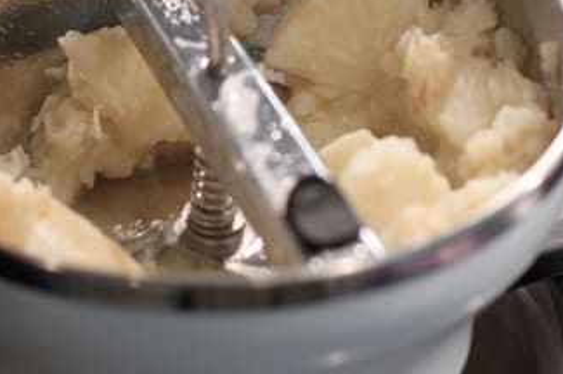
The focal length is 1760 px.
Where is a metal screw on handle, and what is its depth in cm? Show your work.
Pixel: (212, 215)
Opposite edges: (200, 148), (220, 260)
Size in the image = √((220 − 200)² + (260 − 148)²) = 114 px
Physical size ≈ 3.8 cm
Depth = focal length × physical size ÷ size in the image = 1760 × 3.8 ÷ 114 = 58.7 cm
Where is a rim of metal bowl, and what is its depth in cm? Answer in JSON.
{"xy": [276, 281], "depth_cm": 45.4}
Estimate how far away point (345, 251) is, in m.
0.489
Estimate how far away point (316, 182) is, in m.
0.501
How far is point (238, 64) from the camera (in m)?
0.550
